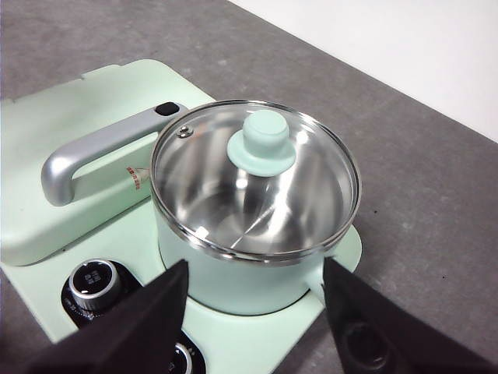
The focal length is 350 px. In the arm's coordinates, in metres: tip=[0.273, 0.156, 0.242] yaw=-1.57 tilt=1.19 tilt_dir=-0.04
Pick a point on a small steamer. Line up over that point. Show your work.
Small steamer: pixel (241, 273)
Going straight down, the gripper lands: below the picture
Gap right in the picture: about 0.000 m
Gap up in the picture: about 0.056 m
Picture right, in the arm's axes = (cos(yaw), sin(yaw)) = (cos(-1.57), sin(-1.57)) = (0.001, -1.000)
Picture up, in the arm's axes = (-sin(yaw), cos(yaw)) = (1.000, 0.001)
Move = gap right * picture right + gap up * picture up = 0.000 * (0.001, -1.000) + 0.056 * (1.000, 0.001) = (0.056, 0.000) m
Goal = tip + move = (0.273, 0.156) + (0.056, 0.000) = (0.329, 0.156) m
Distance to move = sqrt(0.056^2 + 0.000^2) = 0.056 m
Lined up before the move (within 0.02 m)? 0.056 >= 0.02, so no
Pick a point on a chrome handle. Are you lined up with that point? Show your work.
Chrome handle: pixel (93, 152)
Going straight down, the gripper lands: below the picture
Gap right in the picture: about -0.120 m
Gap up in the picture: about 0.150 m
Picture right, in the arm's axes = (cos(yaw), sin(yaw)) = (cos(-1.57), sin(-1.57)) = (0.001, -1.000)
Picture up, in the arm's axes = (-sin(yaw), cos(yaw)) = (1.000, 0.001)
Move = gap right * picture right + gap up * picture up = -0.120 * (0.001, -1.000) + 0.150 * (1.000, 0.001) = (0.150, 0.120) m
Goal = tip + move = (0.273, 0.156) + (0.150, 0.120) = (0.423, 0.276) m
Distance to move = sqrt(0.150^2 + 0.120^2) = 0.192 m
Lined up (within 0.02 m)? 0.192 >= 0.02, so no
